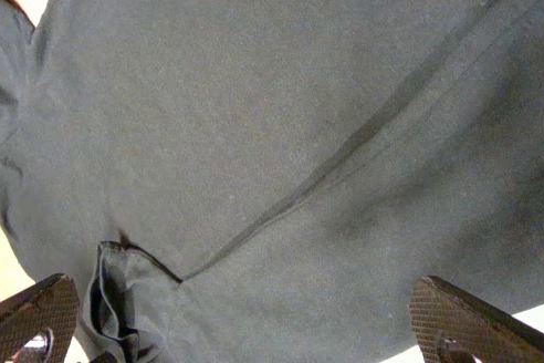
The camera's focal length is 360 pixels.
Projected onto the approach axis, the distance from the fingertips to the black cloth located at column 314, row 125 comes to 0.131 metres.
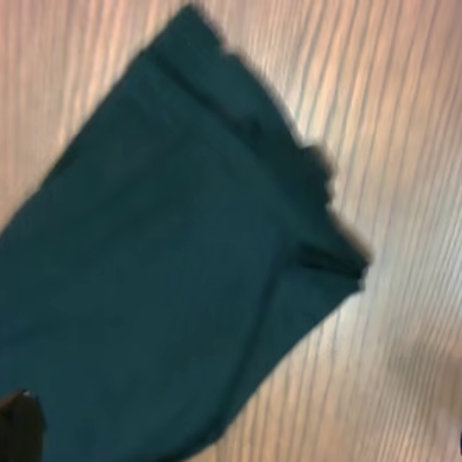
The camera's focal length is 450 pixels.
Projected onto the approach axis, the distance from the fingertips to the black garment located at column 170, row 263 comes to 0.222 metres.
